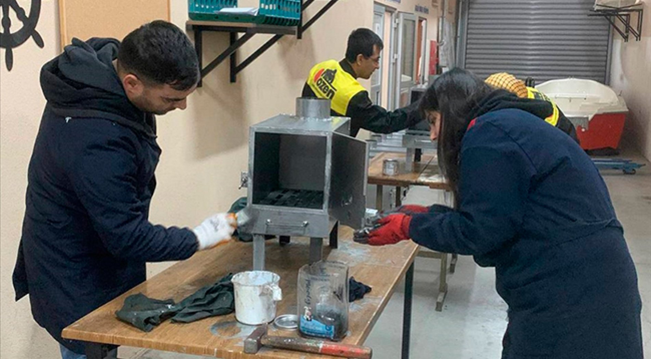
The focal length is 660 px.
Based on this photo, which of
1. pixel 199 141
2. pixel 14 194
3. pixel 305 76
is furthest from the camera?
pixel 305 76

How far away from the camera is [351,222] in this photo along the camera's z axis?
1718mm

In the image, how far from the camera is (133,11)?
2334 millimetres

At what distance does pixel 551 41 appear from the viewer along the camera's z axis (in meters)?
10.7

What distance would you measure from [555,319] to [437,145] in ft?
1.56

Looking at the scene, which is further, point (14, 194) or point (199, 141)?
point (199, 141)

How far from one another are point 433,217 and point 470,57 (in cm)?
1013

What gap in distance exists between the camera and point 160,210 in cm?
261

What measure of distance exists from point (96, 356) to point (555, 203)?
1.05 metres

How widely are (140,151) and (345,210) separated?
0.54 m

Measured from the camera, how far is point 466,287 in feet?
12.6

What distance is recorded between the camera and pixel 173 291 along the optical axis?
5.51ft

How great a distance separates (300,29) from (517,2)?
7.78 m

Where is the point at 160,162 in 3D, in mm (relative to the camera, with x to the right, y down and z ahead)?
(-640, -67, 2562)

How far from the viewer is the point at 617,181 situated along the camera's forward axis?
667 centimetres

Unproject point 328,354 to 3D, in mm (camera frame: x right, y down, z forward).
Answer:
(6, 358, 1353)

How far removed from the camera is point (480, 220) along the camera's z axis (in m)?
1.40

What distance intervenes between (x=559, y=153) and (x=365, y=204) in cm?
52

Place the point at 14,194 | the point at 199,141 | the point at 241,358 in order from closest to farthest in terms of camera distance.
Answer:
the point at 241,358
the point at 14,194
the point at 199,141

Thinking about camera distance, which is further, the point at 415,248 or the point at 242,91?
the point at 242,91

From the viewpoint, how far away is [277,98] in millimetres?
3816

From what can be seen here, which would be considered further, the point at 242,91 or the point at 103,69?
the point at 242,91

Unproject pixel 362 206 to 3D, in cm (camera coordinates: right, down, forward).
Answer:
(9, 7, 168)
